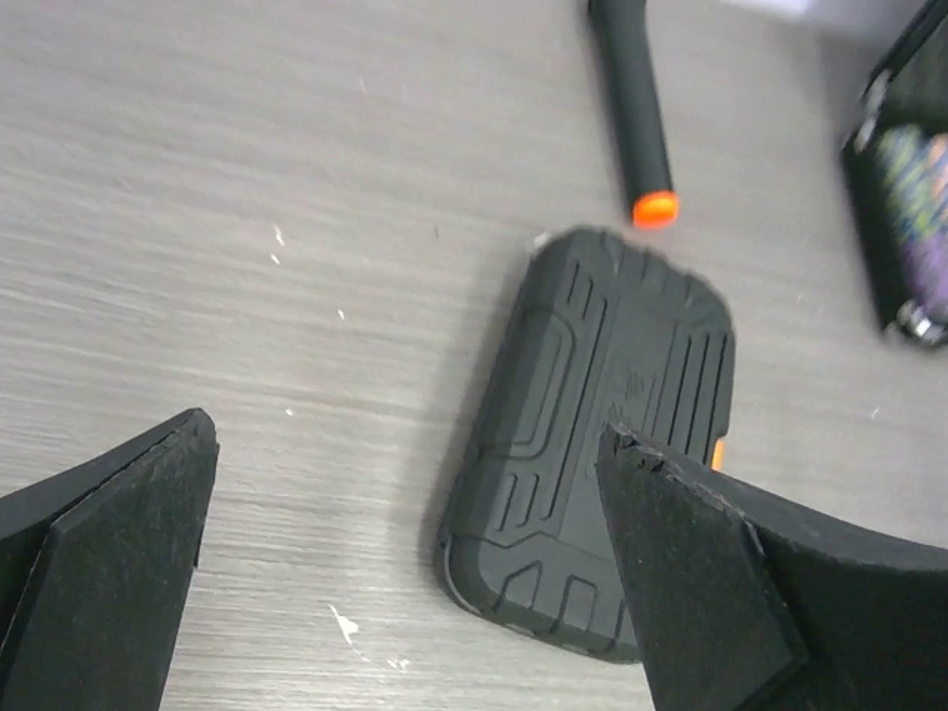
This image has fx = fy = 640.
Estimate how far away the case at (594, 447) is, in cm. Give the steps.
Physical size ≈ 24.2 cm
Opposite edges: (529, 633), (661, 257)
Size in the image = √((661 - 529)² + (633 - 257)²) = 398 px
Distance = focal length × physical size / size in the image = 640 × 24.2 / 398 = 38.9 cm
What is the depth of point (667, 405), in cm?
38.1
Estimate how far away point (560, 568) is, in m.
0.33
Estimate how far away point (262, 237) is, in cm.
41.8
